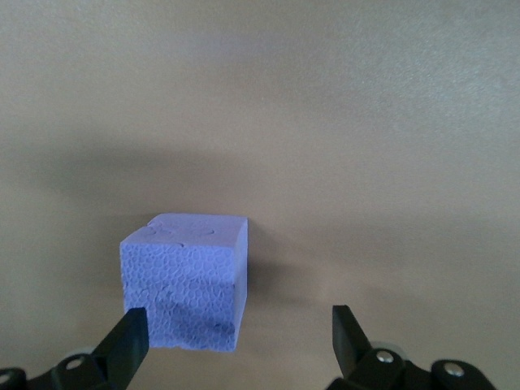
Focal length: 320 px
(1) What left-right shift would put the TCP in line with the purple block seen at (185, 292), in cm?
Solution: Roughly 2.6 cm to the left.
